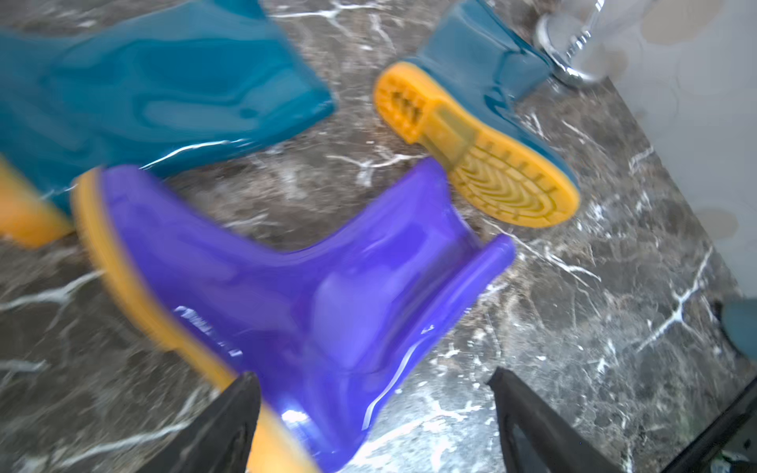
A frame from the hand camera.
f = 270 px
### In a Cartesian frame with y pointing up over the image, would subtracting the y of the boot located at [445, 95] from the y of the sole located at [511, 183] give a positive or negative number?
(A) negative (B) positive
A

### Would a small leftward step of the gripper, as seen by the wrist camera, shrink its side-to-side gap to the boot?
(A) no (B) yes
A

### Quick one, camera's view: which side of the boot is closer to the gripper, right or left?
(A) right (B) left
B

